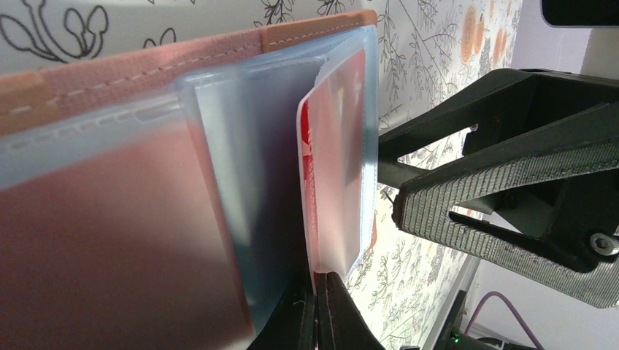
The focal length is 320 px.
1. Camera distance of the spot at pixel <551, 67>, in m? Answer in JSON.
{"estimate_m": 0.499}
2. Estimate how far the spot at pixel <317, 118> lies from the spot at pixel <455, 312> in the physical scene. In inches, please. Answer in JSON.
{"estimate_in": 18.5}
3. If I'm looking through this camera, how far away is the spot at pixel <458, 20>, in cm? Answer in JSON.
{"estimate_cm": 21.0}
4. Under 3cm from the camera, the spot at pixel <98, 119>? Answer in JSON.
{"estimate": false}
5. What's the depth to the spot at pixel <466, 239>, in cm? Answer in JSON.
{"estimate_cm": 9.9}
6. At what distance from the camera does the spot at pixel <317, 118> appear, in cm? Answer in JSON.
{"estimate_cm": 8.0}
